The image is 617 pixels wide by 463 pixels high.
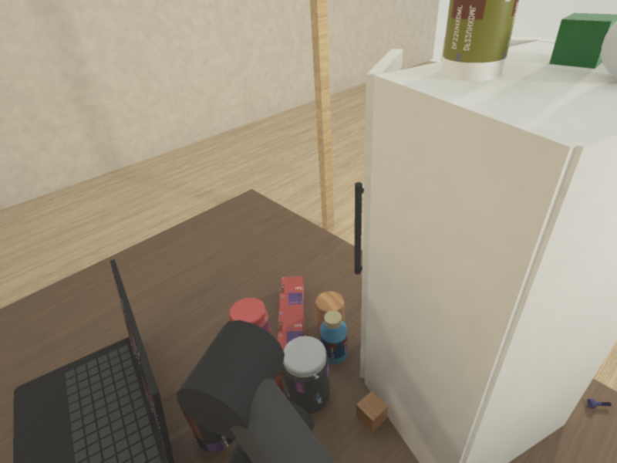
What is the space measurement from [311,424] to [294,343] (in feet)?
0.476

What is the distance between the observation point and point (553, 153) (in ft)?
0.777

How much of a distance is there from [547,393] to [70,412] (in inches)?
28.34

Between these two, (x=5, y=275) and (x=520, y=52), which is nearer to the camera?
(x=520, y=52)

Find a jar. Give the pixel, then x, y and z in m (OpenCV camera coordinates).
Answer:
(307, 373), at (-0.002, 0.209, 0.574)

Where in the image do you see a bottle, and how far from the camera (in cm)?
(334, 336), 67.1 cm

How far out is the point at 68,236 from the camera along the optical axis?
2.314 metres

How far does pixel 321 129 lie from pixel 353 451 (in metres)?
1.500

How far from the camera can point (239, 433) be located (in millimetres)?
367

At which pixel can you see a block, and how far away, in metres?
[372, 411], 0.600 metres

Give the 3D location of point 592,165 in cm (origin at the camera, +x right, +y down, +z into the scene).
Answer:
(17.6, -4.1, 24.1)

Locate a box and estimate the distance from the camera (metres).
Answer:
(291,309), 0.775 metres

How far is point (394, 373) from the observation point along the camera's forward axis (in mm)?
550

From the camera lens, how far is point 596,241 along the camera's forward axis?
302 mm

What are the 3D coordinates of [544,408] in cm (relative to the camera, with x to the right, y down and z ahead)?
(30.0, 22.5, 49.5)

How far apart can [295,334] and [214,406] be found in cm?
37.0

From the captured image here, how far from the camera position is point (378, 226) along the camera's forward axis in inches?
18.16

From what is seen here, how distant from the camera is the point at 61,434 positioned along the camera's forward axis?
627 millimetres

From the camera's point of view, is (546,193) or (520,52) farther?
(520,52)

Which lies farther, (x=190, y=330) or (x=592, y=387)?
(x=190, y=330)

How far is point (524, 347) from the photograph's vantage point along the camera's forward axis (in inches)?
13.83
